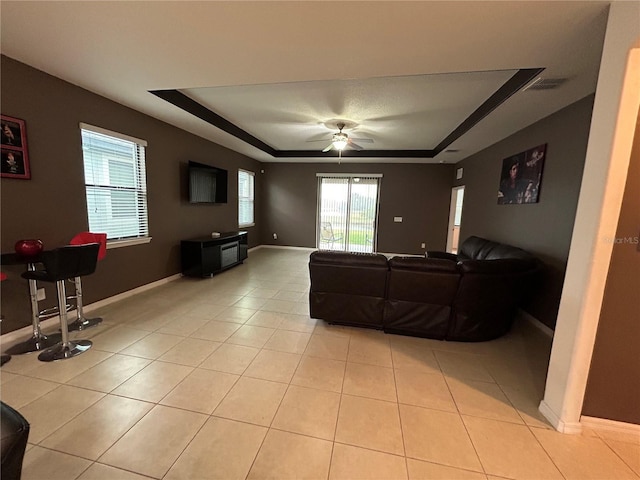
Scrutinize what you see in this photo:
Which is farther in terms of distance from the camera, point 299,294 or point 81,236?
point 299,294

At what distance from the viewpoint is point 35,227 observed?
103 inches

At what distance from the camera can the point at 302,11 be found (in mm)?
1699

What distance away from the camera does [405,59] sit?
2217 millimetres

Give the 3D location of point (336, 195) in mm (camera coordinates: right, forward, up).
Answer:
(475, 7512, 1281)

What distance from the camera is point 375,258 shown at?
2.74 m

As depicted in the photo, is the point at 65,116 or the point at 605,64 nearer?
the point at 605,64

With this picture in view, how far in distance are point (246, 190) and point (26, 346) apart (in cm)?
527

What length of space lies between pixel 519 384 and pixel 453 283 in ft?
3.00

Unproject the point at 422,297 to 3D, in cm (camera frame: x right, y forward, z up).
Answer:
(104, 265, -58)

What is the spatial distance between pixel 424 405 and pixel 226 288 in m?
3.29

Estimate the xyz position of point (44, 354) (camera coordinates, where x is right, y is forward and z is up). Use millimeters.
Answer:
(-2402, 2275, -998)

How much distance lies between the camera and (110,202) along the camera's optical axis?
3398 millimetres

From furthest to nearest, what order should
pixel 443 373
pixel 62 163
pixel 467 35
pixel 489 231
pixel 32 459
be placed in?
pixel 489 231 > pixel 62 163 > pixel 443 373 > pixel 467 35 > pixel 32 459

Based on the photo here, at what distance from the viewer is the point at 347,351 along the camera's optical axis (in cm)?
252

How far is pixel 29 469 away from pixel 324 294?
2.29m

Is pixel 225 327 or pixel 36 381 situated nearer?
pixel 36 381

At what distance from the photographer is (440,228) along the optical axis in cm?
704

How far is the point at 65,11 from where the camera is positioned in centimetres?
177

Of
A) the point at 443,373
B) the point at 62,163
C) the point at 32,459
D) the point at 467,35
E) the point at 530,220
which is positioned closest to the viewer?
the point at 32,459

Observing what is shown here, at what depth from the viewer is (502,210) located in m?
4.27

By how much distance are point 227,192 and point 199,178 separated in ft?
3.75

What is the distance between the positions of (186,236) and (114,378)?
123 inches
